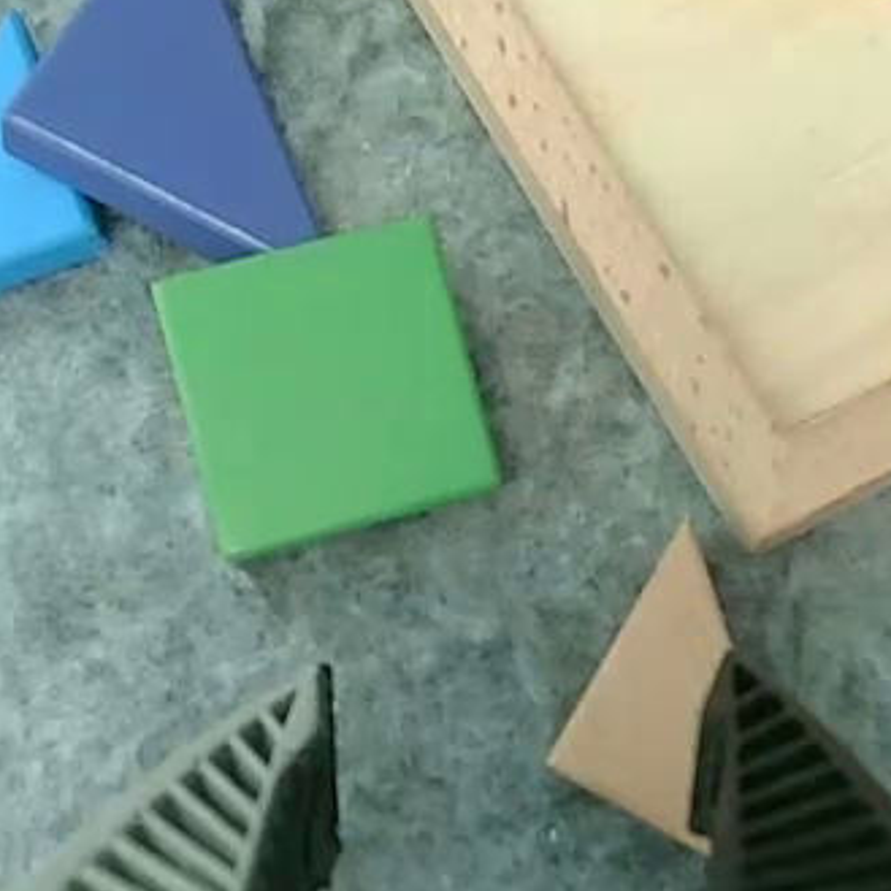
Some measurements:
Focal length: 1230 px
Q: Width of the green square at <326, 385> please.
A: 3.0 cm.
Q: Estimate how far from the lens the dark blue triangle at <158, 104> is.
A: 14.5 cm.
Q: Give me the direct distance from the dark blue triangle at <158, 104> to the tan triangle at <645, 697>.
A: 8.8 cm.
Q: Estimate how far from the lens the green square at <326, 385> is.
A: 13.1 cm.
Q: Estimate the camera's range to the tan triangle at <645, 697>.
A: 13.1 cm.
